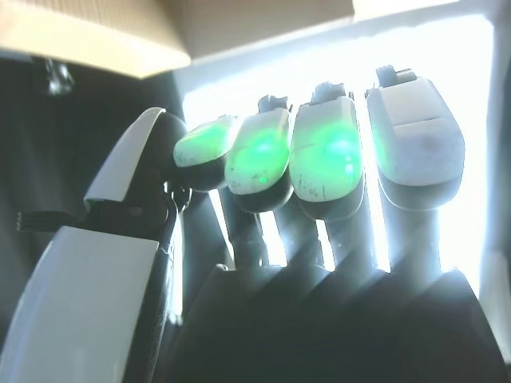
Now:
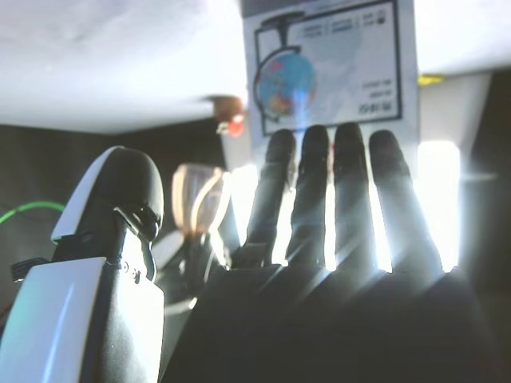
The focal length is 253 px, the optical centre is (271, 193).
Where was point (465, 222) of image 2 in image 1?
[495, 133]
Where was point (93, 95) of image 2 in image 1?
out of view
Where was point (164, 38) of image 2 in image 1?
out of view
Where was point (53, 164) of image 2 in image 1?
out of view
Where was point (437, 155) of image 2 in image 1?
[456, 31]
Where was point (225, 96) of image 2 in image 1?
out of view
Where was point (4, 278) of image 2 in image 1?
out of view
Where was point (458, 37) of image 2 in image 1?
out of view
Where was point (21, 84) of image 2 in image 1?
out of view
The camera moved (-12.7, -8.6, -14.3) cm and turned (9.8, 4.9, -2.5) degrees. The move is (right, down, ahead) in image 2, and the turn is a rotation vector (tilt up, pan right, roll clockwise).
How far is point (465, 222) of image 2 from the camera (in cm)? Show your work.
Same point in image 1: (495, 133)
Lens distortion: too large to triangulate
Depth ≈ 61.9 cm
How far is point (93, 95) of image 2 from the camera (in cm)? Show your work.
Same point in image 1: out of view, so can't triangulate
Depth ≈ 42.1 cm
